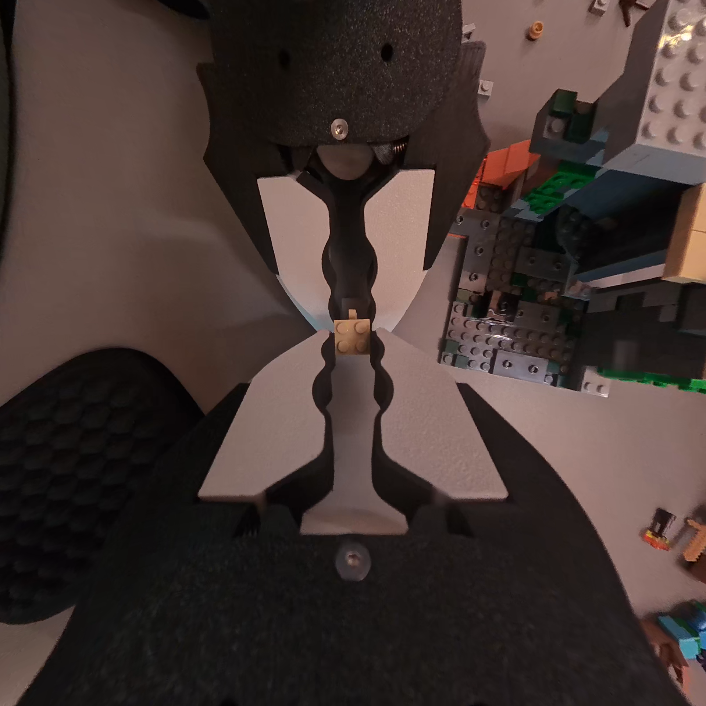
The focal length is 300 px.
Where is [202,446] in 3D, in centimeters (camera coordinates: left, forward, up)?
(3.8, 7.4, -2.3)

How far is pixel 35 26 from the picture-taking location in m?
0.183

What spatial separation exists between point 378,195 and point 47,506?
25.7cm

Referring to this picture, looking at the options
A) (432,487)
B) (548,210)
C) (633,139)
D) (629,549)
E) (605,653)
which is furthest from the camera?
(629,549)

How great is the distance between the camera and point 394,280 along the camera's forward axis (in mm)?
137

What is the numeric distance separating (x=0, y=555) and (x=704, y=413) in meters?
0.450

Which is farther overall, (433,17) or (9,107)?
(9,107)

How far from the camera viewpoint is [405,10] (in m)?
0.080

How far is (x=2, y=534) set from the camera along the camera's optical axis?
0.593ft

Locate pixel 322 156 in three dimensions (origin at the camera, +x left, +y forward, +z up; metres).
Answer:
(0.013, 0.127, 0.084)

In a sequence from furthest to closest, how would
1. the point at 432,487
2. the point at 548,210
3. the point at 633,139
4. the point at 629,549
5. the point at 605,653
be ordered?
the point at 629,549 → the point at 548,210 → the point at 633,139 → the point at 432,487 → the point at 605,653

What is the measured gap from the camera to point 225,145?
0.106 metres

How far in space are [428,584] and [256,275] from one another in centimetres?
18.3

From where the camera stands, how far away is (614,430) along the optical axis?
192mm

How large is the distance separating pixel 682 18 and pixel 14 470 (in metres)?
0.357

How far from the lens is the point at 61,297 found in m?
0.192

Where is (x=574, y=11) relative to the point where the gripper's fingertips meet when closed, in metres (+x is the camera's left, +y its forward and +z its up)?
(-0.134, 0.035, 0.198)

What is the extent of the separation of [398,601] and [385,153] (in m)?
0.124

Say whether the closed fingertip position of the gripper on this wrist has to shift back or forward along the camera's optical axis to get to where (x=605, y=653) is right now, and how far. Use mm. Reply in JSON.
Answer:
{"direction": "back", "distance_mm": 104}

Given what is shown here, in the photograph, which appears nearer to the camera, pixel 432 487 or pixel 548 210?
pixel 432 487

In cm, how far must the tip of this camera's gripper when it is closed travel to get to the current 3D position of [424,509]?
9.4

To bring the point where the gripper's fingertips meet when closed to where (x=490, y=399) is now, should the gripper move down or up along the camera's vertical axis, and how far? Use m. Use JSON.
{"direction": "down", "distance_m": 0.039}

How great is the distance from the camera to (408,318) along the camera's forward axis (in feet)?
0.626

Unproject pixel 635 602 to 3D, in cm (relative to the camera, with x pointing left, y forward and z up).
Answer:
(-18.9, 19.8, -16.7)

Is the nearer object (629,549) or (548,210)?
(548,210)

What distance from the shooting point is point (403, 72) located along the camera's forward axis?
88mm
